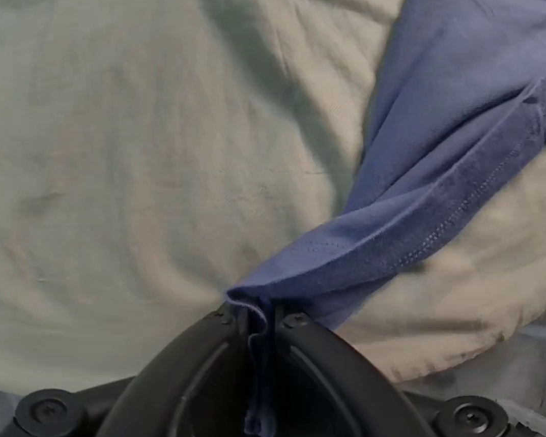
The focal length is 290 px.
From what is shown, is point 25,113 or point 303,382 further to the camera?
point 25,113

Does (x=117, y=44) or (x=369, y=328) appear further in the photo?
(x=117, y=44)

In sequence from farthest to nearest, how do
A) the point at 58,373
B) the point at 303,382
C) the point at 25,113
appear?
the point at 25,113 > the point at 58,373 > the point at 303,382

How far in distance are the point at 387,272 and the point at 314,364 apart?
5.0 cm

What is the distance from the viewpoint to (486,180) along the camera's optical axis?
106 millimetres

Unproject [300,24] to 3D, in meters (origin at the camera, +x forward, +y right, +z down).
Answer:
(0.128, 0.015, -0.101)

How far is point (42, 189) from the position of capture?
0.115 m

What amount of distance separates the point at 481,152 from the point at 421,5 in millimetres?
104

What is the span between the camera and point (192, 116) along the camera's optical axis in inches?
4.70

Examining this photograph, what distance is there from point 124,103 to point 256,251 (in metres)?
0.096

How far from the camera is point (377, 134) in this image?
11.4 cm

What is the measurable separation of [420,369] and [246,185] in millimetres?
109

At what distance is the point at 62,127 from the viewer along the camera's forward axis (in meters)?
0.122

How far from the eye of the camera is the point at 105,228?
4.38 inches

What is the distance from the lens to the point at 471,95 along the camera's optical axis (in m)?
0.108

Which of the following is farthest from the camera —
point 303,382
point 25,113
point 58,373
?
point 25,113

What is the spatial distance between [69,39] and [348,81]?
0.593ft

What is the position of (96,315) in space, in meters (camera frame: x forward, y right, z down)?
(0.104, -0.074, 0.043)

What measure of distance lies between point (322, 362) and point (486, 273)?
3.69 inches

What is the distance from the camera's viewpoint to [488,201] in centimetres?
11.1

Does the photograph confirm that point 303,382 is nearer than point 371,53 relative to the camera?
Yes

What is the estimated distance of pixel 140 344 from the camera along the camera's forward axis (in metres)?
0.102

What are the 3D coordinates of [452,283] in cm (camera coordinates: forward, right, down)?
(10.8, 7.7, 3.0)
